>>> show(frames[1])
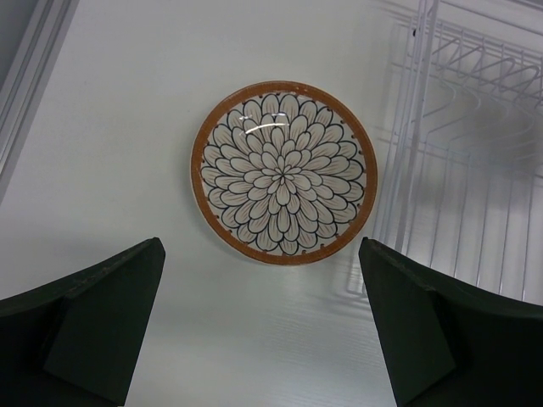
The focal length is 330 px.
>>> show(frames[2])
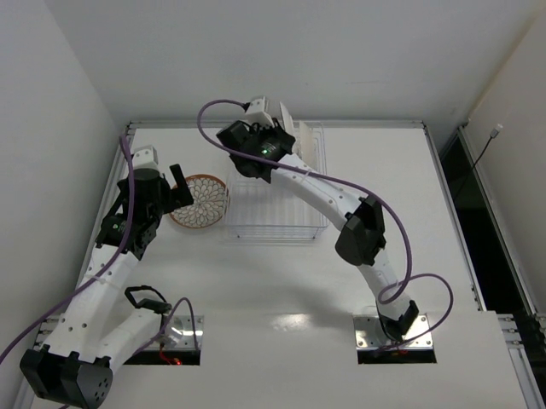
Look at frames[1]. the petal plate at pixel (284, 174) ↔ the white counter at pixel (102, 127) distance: 21.2 centimetres.
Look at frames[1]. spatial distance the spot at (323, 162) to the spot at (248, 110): 10.6 centimetres.
